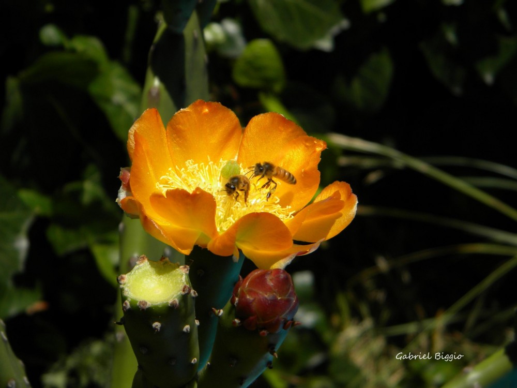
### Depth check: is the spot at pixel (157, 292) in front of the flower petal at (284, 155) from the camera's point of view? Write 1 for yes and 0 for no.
1

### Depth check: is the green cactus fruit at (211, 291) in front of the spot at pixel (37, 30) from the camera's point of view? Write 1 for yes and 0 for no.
1

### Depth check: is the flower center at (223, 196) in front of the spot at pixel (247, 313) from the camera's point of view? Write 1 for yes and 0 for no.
0

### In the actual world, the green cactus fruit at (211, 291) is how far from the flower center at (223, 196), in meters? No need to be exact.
0.04m

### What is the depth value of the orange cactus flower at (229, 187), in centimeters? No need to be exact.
25cm

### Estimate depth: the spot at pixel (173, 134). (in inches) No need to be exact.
9in

